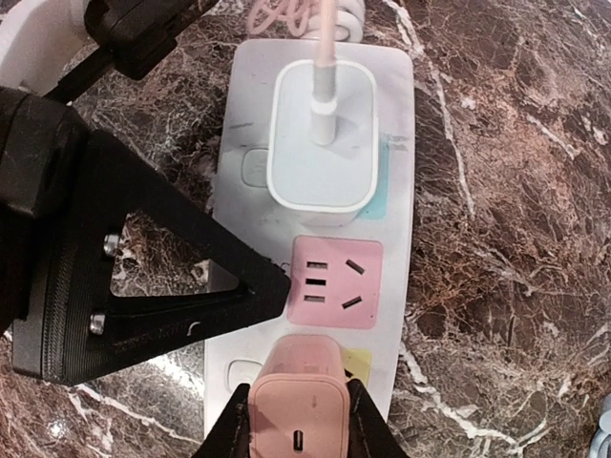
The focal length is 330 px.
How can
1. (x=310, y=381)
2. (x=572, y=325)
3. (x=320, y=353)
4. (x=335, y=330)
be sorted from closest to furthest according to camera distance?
(x=310, y=381) → (x=320, y=353) → (x=335, y=330) → (x=572, y=325)

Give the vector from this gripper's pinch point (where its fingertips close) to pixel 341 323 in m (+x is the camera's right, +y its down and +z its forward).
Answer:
(0.016, -0.016, 0.026)

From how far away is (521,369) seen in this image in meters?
0.143

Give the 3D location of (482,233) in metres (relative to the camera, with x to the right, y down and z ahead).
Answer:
(0.094, 0.002, 0.148)

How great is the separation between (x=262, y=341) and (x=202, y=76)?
0.136m

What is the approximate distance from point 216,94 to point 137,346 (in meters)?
0.129

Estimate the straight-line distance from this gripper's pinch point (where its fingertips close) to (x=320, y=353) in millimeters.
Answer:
15

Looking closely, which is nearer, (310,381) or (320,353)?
(310,381)

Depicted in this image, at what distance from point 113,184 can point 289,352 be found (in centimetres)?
7.0

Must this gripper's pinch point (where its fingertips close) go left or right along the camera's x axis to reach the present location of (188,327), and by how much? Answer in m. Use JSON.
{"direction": "left", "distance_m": 0.032}

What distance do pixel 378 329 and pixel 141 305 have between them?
8.5 cm

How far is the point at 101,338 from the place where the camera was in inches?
2.80

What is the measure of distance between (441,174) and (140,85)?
0.557 feet

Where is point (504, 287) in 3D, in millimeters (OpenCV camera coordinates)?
(109, 30, 146)

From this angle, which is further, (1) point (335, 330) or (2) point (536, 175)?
(2) point (536, 175)

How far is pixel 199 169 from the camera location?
15.5cm

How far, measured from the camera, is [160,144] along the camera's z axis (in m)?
0.157

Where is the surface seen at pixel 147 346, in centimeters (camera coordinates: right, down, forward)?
(-4.2, 3.3, 8.1)

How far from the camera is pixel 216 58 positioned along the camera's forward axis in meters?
0.158

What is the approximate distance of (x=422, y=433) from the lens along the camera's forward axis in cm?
14.4

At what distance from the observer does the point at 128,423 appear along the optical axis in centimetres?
15.1

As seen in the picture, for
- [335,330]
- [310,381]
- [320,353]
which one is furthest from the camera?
[335,330]

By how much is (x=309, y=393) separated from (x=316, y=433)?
0.013m

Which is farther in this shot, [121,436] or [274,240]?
[121,436]

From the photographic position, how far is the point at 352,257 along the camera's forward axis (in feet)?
0.393

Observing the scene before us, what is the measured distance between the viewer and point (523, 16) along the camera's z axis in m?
0.152

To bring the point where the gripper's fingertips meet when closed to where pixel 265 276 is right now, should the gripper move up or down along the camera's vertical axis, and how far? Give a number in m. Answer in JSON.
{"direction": "up", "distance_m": 0.037}
